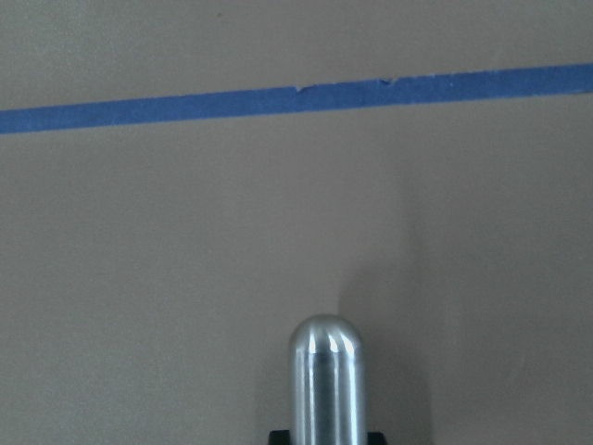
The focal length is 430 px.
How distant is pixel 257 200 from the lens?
164 millimetres

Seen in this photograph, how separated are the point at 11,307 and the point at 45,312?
0.055 ft

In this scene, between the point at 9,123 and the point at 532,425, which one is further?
the point at 9,123

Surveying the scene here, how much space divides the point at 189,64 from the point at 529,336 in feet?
0.525

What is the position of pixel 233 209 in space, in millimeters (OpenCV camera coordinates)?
(-25, -6, 166)

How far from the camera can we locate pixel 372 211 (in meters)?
0.158

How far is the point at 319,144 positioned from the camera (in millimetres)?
160

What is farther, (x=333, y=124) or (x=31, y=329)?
(x=31, y=329)

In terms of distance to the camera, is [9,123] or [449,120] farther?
[9,123]

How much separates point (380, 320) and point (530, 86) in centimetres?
9.7

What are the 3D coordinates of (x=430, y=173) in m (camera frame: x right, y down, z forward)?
(0.048, -0.018, 0.154)

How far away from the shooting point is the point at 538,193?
0.148 meters

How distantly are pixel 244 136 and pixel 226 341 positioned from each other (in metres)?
0.080

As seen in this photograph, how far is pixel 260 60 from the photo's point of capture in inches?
6.37

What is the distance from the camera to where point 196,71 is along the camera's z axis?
0.545ft

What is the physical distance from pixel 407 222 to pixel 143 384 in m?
0.123

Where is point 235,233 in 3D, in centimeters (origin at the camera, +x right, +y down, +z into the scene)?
(-2.4, 0.3, 16.6)

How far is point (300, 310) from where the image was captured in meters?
0.163

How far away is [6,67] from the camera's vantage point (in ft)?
0.588

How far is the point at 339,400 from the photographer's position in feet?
0.464

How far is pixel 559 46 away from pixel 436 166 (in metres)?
0.056
